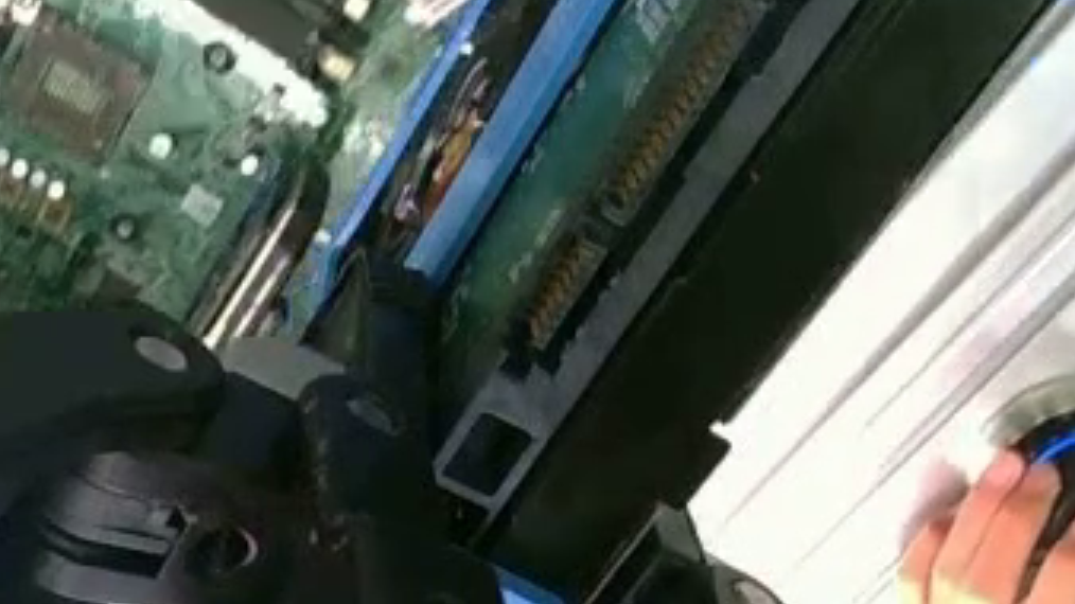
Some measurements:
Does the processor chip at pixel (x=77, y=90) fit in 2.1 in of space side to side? yes
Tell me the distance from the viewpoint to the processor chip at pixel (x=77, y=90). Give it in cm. 44 cm
